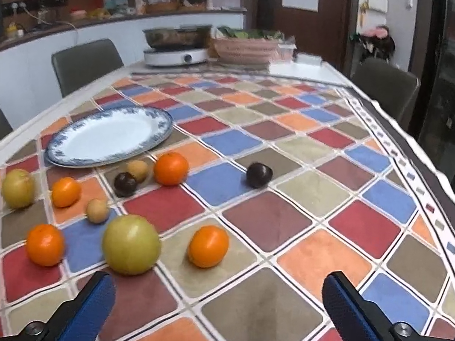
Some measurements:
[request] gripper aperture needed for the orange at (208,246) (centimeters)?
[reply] 3.0 centimeters.
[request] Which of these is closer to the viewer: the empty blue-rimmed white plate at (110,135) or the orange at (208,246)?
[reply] The orange.
